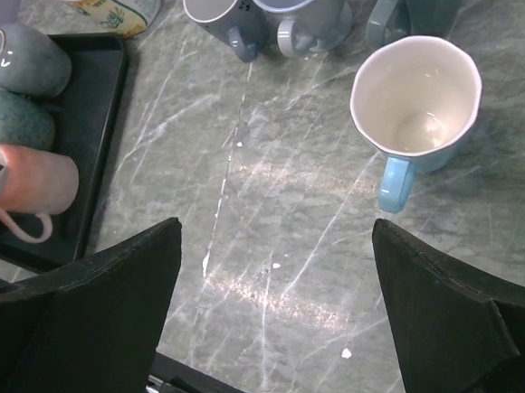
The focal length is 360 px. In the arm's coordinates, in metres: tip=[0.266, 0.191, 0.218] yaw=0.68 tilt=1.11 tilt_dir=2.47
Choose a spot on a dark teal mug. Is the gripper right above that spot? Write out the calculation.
Dark teal mug: pixel (420, 0)
Spot straight below the gripper: (374, 240)
Offset right in the picture ≈ 0.059 m
Offset up in the picture ≈ 0.178 m
Picture right, in the arm's axes = (cos(yaw), sin(yaw)) = (cos(0.68), sin(0.68)) = (0.778, 0.629)
Picture up, in the arm's axes = (-sin(yaw), cos(yaw)) = (-0.629, 0.778)
Move = offset right × picture right + offset up × picture up = 0.059 × (0.778, 0.629) + 0.178 × (-0.629, 0.778) = (-0.066, 0.176) m
Target = tip + move = (0.266, 0.191) + (-0.066, 0.176) = (0.200, 0.367) m
Length of the move = √((-0.066)² + 0.176²) = 0.188 m
Lined up (within 0.02 m)? 0.188 ≥ 0.02, so no
